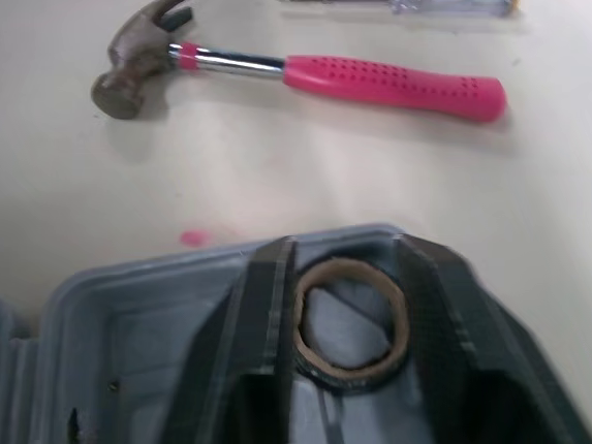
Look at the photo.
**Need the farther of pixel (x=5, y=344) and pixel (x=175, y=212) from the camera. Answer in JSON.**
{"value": "pixel (x=175, y=212)"}

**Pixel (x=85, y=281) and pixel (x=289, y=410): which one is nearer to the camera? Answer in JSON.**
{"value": "pixel (x=289, y=410)"}

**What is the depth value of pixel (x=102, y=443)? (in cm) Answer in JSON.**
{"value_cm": 11.5}

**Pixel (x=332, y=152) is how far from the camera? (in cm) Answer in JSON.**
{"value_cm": 17.2}

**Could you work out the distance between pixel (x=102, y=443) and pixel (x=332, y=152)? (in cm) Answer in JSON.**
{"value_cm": 12.9}

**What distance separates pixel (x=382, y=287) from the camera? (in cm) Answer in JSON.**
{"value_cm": 13.2}

